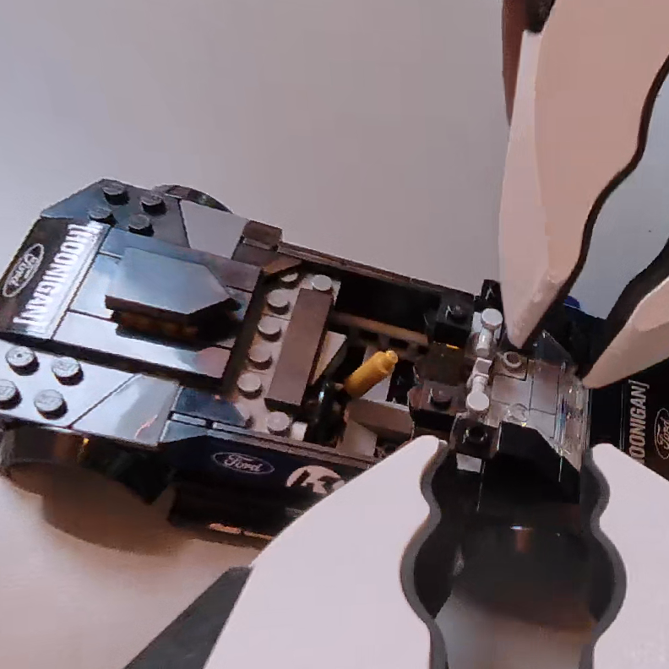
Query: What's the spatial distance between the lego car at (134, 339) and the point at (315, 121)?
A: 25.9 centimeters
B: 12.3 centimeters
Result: B
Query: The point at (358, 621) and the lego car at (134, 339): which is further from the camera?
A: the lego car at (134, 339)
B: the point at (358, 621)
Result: A
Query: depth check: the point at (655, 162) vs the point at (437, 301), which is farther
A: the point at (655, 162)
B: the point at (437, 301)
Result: A
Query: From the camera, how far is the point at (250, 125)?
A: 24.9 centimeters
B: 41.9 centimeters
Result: A
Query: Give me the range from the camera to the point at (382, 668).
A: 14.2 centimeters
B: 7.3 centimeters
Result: B
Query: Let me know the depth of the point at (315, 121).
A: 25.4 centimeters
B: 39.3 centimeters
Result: A
